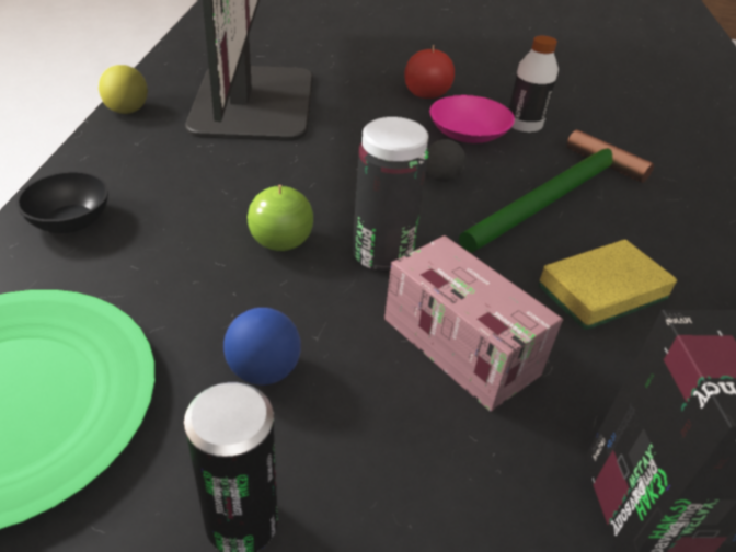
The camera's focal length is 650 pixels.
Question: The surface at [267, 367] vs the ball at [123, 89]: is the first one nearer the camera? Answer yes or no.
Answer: yes

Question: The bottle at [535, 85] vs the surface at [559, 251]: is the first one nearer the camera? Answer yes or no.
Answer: no

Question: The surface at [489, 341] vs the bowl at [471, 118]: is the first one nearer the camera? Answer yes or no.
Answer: yes

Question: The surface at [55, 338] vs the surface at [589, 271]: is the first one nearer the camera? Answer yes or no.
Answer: yes

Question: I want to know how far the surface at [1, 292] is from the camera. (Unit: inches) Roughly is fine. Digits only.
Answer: 25

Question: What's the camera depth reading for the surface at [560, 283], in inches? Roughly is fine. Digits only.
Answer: 26

